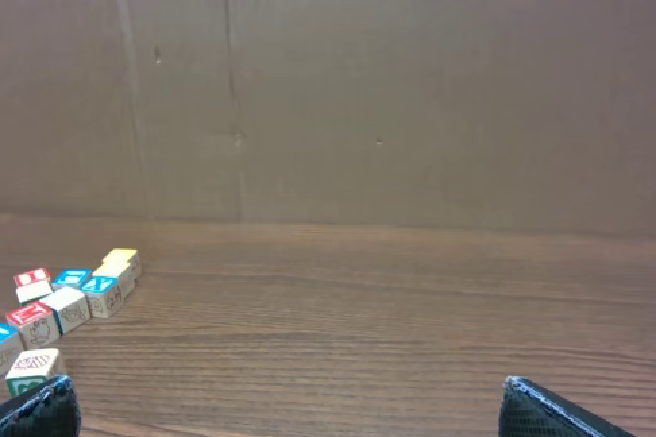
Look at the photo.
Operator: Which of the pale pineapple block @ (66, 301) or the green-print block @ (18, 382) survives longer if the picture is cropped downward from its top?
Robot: The green-print block
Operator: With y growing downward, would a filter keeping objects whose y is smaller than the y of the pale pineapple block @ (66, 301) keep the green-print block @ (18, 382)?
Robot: No
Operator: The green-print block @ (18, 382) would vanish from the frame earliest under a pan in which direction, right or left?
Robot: Right
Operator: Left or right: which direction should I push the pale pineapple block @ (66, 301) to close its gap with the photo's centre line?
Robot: Right
